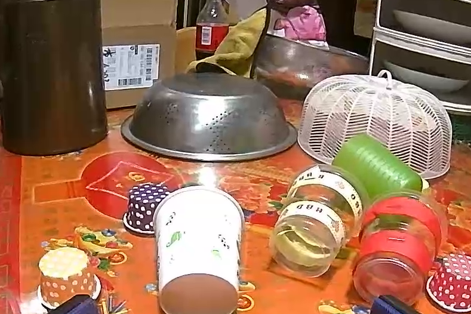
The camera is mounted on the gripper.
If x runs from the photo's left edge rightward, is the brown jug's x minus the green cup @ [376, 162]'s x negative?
Yes
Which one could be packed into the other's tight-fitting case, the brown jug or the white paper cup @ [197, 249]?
The white paper cup
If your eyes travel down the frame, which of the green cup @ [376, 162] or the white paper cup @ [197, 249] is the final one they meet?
The white paper cup
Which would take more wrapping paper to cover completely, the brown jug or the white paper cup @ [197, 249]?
The brown jug
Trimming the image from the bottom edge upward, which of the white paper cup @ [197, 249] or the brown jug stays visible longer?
The brown jug
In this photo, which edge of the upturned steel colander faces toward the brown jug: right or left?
Left
